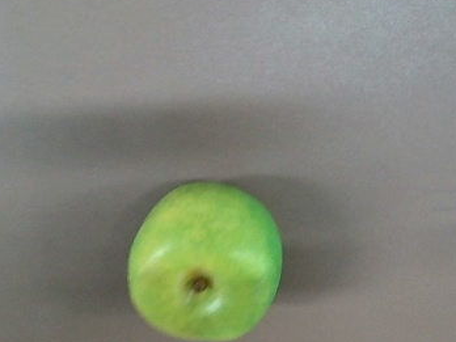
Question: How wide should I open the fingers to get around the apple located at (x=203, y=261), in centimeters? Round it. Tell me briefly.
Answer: The estimated width of the apple located at (x=203, y=261) is 8 cm.

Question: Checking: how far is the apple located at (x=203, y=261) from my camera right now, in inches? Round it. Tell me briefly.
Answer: Along the camera's viewing axis, the apple located at (x=203, y=261) is 10 in out.

